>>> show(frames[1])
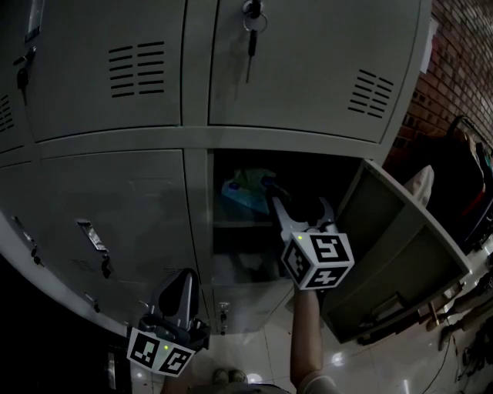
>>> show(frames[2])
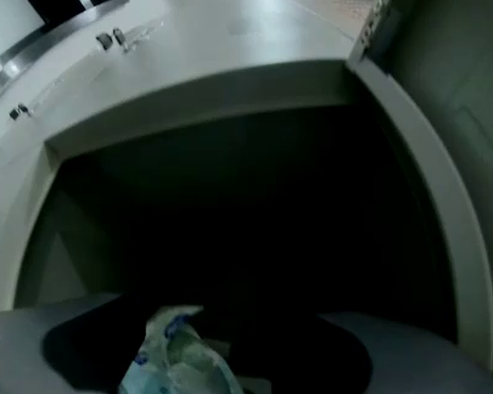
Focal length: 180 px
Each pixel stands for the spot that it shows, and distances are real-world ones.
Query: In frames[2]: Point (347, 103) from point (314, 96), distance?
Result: 2.1 cm
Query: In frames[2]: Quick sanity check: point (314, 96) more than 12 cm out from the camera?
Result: No
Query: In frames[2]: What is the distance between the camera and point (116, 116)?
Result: 9.8 cm
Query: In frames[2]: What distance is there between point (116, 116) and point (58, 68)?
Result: 98.7 cm
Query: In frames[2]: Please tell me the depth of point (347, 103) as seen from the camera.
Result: 10.0 cm
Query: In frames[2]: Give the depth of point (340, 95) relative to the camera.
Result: 9.6 cm
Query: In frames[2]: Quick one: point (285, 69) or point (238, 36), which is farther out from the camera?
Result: Point (238, 36)
